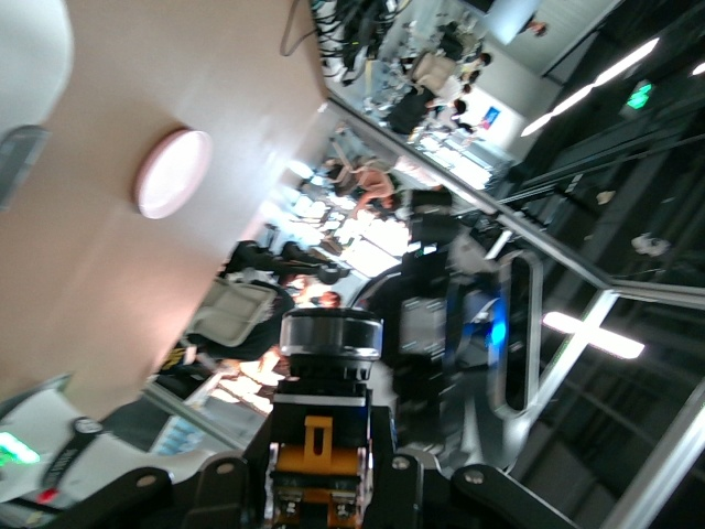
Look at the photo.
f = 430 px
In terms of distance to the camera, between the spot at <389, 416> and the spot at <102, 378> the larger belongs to the spot at <102, 378>.
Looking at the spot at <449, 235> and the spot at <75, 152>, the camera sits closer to the spot at <449, 235>.
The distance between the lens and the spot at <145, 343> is 116.9 centimetres.
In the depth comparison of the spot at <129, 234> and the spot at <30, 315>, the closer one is the spot at <30, 315>.
